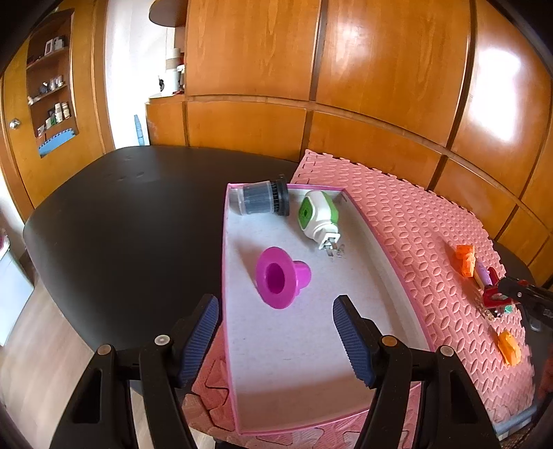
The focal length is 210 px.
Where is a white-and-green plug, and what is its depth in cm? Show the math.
Location: (316, 219)
Edges: (299, 224), (338, 221)
Apparent span = √((338 − 299)² + (224 − 221)²) = 39 px
Actual span ≈ 4.9 cm
Depth = focal length × actual span ÷ apparent span = 210 × 4.9 ÷ 39 = 26.4 cm
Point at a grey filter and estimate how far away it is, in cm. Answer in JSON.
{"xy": [263, 199], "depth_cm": 26.7}
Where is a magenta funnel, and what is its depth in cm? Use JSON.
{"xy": [280, 282], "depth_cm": 19.1}
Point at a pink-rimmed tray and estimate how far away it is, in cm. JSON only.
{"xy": [383, 257], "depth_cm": 23.6}
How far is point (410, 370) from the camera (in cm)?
5.4
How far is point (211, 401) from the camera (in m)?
0.13
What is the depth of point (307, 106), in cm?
45.3
